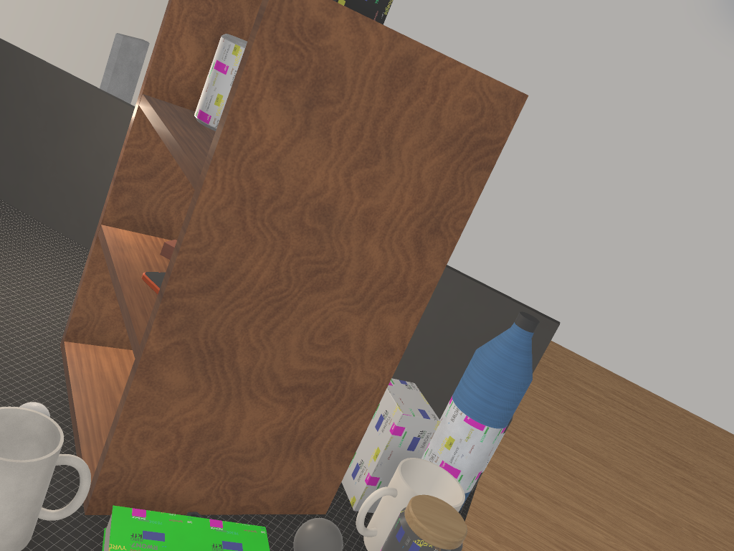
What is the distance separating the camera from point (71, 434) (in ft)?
2.719

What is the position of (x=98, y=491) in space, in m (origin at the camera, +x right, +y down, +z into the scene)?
(-0.280, 0.225, 0.718)

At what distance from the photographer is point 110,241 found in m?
0.884

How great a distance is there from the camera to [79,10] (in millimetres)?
3936

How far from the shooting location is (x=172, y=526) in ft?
2.351

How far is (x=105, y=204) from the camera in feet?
3.023

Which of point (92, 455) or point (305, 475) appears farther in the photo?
point (305, 475)

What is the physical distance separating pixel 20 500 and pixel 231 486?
24.1cm

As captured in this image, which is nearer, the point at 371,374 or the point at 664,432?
the point at 371,374

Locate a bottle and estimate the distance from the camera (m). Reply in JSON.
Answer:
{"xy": [484, 403], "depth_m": 0.945}

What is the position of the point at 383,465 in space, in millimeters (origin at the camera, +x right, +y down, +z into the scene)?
(21, 248, 900)

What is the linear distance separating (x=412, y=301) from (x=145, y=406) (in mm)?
309

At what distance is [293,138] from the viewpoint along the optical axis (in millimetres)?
634

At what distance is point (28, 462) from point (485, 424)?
58.1 cm

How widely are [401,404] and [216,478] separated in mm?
253

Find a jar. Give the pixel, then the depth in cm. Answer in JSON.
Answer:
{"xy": [427, 527], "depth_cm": 72.3}

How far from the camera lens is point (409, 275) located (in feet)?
2.521

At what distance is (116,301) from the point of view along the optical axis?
98.2cm

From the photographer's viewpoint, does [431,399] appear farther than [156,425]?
Yes
